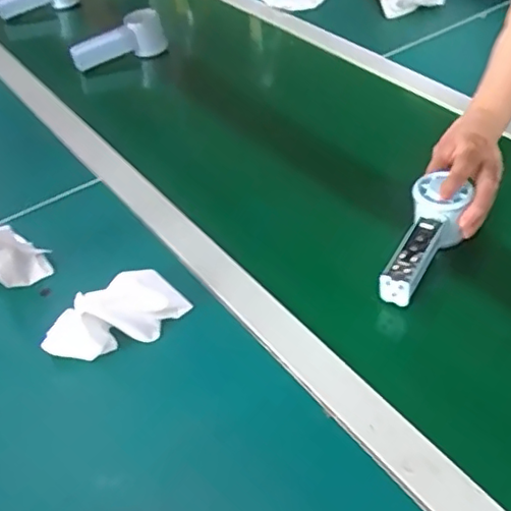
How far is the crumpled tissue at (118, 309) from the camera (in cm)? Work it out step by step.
Edges: (45, 351), (175, 288)
Real size ≈ 13.2 cm
Apparent size = √((175 - 45)² + (351 - 288)²) = 144 px
Focal length ≈ 610 px
Depth = focal length · real size / apparent size = 610 · 13.2 / 144 = 55.9 cm
